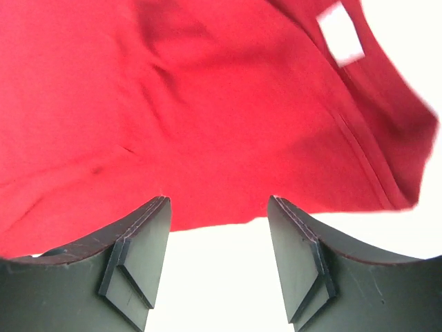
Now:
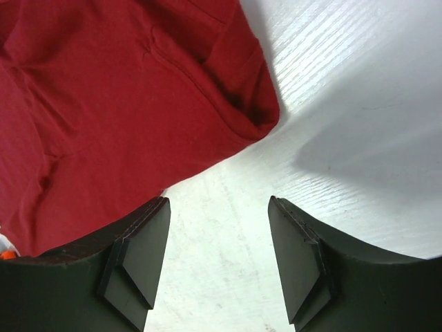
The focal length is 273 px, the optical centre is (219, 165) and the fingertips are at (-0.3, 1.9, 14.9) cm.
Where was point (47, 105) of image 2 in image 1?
[152, 103]
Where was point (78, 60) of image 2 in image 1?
[227, 84]
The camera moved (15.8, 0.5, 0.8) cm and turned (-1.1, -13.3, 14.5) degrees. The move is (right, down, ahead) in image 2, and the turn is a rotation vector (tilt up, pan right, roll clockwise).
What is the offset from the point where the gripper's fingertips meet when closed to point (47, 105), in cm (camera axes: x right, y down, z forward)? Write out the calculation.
In image 1: (152, 103)
Lens distortion: small
With the camera's turn undone = (152, 103) rotated by (1.1, 13.3, -14.5) degrees = (202, 110)
Disparity in x = 202 - 47 = 155 px
Pixels from centre = 202 - 219 = -17 px
Depth = (focal length × move right - pixels from centre × move ahead) / disparity = (273 × 15.8 - (-17) × 0.8) / 155 = (4313.4 - (-13.6)) / 155 = 4327 / 155 = 27.9 cm
Right of the camera ≈ -17.9 cm
Down from the camera ≈ -6.2 cm
Offset = (right, down, depth) - fingertips = (-17.9, -6.2, 27.9) - (-0.3, 1.9, 14.9) = (-17.6, -8.1, 13.0) cm
Between the fingers? no
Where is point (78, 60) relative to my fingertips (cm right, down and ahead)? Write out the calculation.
In image 1: (227, 84)
Lens distortion: small
With the camera's turn undone = (227, 84) rotated by (1.1, 13.3, -14.5) degrees = (269, 69)
Disparity in x = 269 - 78 = 191 px
Pixels from centre = 269 - 219 = 50 px
Depth = (focal length × move right - pixels from centre × move ahead) / disparity = (273 × 15.8 - 50 × 0.8) / 191 = (4313.4 - 40) / 191 = 4273.4 / 191 = 22.4 cm
Right of the camera ≈ -11.7 cm
Down from the camera ≈ -8.7 cm
Offset = (right, down, depth) - fingertips = (-11.7, -8.7, 22.4) - (-0.3, 1.9, 14.9) = (-11.4, -10.6, 7.5) cm
Between the fingers? no
